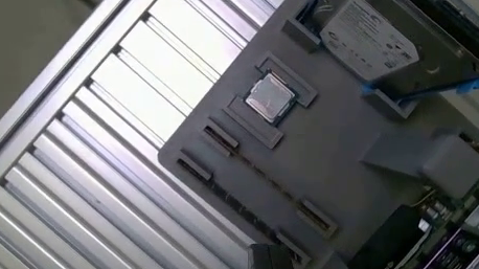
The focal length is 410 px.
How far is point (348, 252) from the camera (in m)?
0.370
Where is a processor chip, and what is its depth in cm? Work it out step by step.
Location: (270, 98)
Opposite edges: (255, 85), (286, 110)
Apparent size = sqrt((286 - 255)^2 + (110 - 85)^2) = 40 px
True size ≈ 3.4 cm
Depth = focal length * true size / apparent size = 410 * 3.4 / 40 = 34.9 cm
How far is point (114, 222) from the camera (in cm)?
37.3
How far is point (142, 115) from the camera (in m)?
0.373
